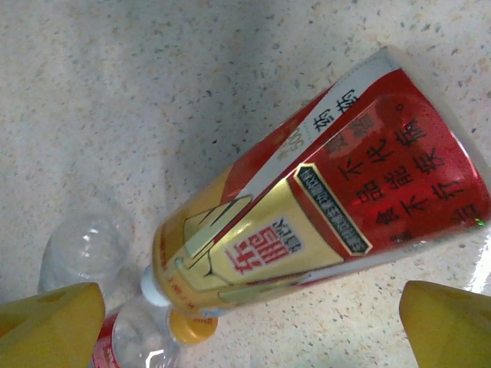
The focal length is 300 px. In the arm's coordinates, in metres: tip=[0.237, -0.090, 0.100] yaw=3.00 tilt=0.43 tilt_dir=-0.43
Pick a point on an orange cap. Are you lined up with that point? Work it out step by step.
Orange cap: pixel (191, 328)
Going straight down, the gripper lands at: (276, 259)
Offset right in the picture ≈ -0.062 m
Offset up in the picture ≈ -0.081 m
Picture right, in the arm's axes = (cos(yaw), sin(yaw)) = (cos(3.00), sin(3.00)) = (-0.990, 0.141)
Picture up, in the arm's axes = (-sin(yaw), cos(yaw)) = (-0.141, -0.990)
Move = offset right · picture right + offset up · picture up = -0.062 · (-0.990, 0.141) + (-0.081) · (-0.141, -0.990) = (0.073, 0.071) m
Target = tip + move = (0.237, -0.090) + (0.073, 0.071) = (0.310, -0.019) m
Distance to move = √(0.073² + 0.071²) = 0.102 m
Lined up (within 0.02 m)? 0.102 ≥ 0.02, so no
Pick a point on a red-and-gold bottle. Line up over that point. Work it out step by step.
Red-and-gold bottle: pixel (321, 221)
Going straight down, the gripper lands at: (276, 259)
Offset right in the picture ≈ 0.015 m
Offset up in the picture ≈ 0.019 m
Picture right, in the arm's axes = (cos(yaw), sin(yaw)) = (cos(3.00), sin(3.00)) = (-0.990, 0.141)
Picture up, in the arm's axes = (-sin(yaw), cos(yaw)) = (-0.141, -0.990)
Move = offset right · picture right + offset up · picture up = 0.015 · (-0.990, 0.141) + 0.019 · (-0.141, -0.990) = (-0.018, -0.017) m
Target = tip + move = (0.237, -0.090) + (-0.018, -0.017) = (0.219, -0.107) m
Distance to move = √((-0.018)² + (-0.017)²) = 0.025 m
Lined up already (within 0.02 m)? 0.025 ≥ 0.02, so no
